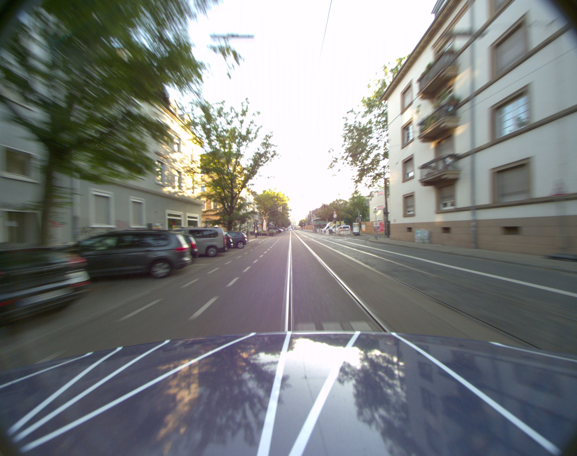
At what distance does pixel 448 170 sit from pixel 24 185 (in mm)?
20995

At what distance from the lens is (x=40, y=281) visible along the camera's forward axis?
131 inches

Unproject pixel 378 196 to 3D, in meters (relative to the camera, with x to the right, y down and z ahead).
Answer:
(17.64, -6.59, 40.16)

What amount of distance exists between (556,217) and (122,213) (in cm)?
2168

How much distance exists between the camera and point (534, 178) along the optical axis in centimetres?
864

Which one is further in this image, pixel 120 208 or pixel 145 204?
pixel 145 204

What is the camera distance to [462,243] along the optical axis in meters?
12.4

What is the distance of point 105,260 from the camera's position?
6.18m

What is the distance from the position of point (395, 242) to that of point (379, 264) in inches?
438

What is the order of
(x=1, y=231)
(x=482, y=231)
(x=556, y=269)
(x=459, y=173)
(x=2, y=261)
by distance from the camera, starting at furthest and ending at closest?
1. (x=459, y=173)
2. (x=482, y=231)
3. (x=1, y=231)
4. (x=556, y=269)
5. (x=2, y=261)

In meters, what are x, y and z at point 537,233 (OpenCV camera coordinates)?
(10.52, 0.11, 8.60)

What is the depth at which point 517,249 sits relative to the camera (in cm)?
935

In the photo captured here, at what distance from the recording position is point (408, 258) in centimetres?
1012

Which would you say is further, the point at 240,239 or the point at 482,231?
the point at 240,239

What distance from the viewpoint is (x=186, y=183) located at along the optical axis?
68.1 feet

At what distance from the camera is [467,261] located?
8989 millimetres

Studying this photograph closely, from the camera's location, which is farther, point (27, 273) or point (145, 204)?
point (145, 204)

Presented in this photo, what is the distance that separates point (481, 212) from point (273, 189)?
202 ft

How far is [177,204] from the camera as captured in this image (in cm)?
1912

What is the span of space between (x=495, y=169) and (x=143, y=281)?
16565 mm

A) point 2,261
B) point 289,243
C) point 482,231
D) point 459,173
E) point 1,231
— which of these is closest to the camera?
point 2,261

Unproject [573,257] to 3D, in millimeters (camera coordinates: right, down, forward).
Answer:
(10486, 1010, 7480)

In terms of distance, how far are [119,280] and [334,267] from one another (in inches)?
298
